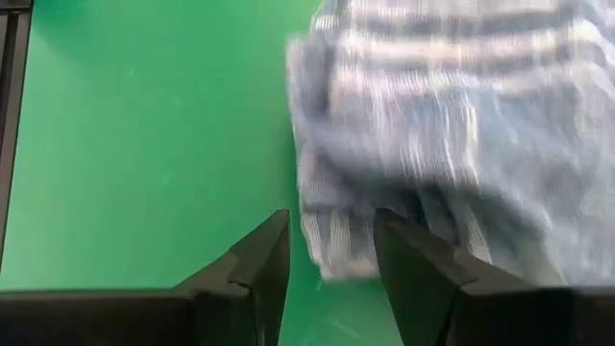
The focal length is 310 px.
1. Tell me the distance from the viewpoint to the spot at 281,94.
Close to 19.6 cm.
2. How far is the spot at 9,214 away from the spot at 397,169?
Roughly 21.0 cm.
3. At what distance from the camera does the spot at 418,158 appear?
Approximately 10.5 cm.
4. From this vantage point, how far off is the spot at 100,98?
Depth: 19.2 cm.
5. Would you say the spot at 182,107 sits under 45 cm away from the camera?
Yes.
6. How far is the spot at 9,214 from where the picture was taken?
It's 17.3 cm away.
